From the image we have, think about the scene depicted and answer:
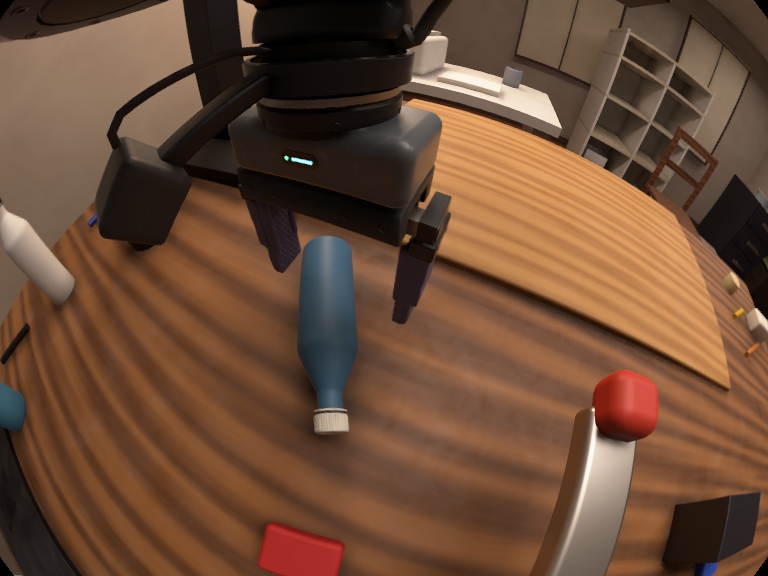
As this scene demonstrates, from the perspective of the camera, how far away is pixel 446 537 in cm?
16.3

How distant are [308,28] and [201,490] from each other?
1.036ft

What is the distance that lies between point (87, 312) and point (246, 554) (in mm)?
381

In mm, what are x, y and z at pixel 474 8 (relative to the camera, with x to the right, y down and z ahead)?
(941, -2907, 1796)

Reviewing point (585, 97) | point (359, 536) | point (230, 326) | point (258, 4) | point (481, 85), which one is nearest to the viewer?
point (258, 4)

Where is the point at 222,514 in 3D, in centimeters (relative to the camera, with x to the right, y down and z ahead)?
(-13.7, 19.2, 15.7)

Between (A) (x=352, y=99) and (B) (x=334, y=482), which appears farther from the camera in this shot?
(B) (x=334, y=482)

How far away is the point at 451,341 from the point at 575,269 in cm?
21.2

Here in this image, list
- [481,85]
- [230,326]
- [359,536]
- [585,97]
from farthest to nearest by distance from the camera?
[585,97]
[481,85]
[230,326]
[359,536]

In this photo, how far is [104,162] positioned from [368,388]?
1.202 m

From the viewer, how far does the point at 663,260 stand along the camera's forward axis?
36.0cm

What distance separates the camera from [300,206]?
13.0 centimetres

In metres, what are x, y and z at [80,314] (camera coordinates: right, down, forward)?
(-0.449, 0.039, 0.242)

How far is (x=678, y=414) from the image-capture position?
207 mm

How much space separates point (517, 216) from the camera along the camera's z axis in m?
0.370

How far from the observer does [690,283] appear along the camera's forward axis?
335 millimetres

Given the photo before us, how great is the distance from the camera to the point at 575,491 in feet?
0.325

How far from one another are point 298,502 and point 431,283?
253 mm

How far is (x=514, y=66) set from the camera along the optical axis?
7.078 ft

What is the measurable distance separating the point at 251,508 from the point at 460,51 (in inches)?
142.74

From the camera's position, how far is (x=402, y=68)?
0.079 metres

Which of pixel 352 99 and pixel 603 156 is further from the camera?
pixel 603 156

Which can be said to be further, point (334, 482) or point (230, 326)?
point (230, 326)
